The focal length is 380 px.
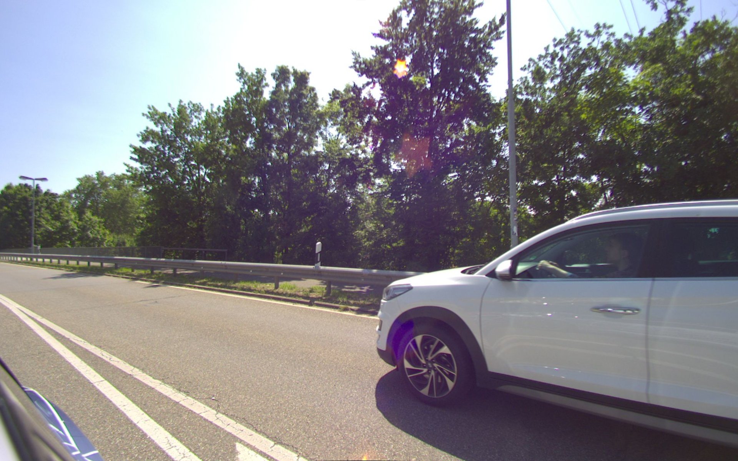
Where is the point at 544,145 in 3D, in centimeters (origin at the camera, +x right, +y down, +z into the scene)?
(581, -263, 1232)

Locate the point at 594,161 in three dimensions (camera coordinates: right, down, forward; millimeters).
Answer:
(6822, -1954, 11295)

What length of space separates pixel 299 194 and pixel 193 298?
724 cm

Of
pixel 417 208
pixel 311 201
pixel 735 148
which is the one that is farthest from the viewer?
pixel 311 201

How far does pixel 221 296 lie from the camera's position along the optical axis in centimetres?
1037

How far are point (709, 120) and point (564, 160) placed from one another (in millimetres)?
3077

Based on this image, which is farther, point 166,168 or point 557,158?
point 166,168

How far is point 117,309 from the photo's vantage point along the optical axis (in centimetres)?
885

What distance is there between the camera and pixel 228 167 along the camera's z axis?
19.9 m

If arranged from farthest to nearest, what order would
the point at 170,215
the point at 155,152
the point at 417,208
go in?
the point at 170,215 → the point at 155,152 → the point at 417,208

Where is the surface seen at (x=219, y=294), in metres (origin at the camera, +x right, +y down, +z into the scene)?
(-3.91, 1.74, 10.42)

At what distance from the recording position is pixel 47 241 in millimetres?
49754

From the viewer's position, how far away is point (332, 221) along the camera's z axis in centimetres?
1641

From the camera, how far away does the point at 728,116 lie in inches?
329

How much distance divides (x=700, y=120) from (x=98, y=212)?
92177mm

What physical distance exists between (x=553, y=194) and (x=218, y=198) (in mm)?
17099

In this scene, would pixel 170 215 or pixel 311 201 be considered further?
pixel 170 215

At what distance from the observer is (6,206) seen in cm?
6071

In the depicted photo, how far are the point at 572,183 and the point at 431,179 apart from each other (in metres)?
4.41

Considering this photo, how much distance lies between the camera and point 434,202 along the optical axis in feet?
43.0

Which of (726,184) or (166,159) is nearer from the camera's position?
(726,184)

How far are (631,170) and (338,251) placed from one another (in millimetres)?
11048

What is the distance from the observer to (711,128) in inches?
338
